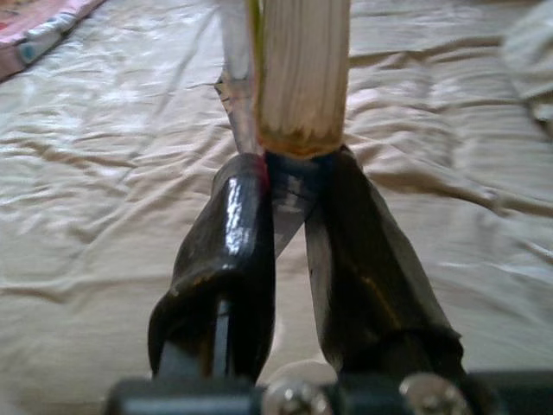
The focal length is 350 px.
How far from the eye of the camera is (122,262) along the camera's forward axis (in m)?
0.354

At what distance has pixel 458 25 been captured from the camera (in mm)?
622

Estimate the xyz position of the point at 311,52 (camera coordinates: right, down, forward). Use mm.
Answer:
(7, -28, 62)

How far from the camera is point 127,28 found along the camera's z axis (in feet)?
2.652

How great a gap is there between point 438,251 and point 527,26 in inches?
14.72

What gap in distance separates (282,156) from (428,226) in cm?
31.1

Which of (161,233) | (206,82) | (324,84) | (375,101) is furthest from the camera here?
(206,82)

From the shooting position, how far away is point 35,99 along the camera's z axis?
2.020 feet

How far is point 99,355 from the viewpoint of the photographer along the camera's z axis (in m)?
0.293

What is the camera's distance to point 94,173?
1.500 ft

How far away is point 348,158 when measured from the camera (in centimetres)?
7.9

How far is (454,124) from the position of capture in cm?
45.3

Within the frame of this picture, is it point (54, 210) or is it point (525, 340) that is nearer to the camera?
point (525, 340)

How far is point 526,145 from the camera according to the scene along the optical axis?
401mm

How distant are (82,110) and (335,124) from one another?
0.623 m

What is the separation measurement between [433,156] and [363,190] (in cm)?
38.4

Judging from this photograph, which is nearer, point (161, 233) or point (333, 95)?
point (333, 95)

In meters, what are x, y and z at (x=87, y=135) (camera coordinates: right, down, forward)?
(-0.281, -0.106, 0.522)

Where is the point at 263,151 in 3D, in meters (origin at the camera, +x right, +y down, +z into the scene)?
(-0.002, -0.011, 0.071)

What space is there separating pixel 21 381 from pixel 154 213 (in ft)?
0.617

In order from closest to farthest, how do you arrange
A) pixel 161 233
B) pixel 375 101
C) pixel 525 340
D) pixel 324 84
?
pixel 324 84 < pixel 525 340 < pixel 161 233 < pixel 375 101

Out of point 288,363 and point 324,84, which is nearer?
point 324,84

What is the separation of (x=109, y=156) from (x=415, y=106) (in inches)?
17.14
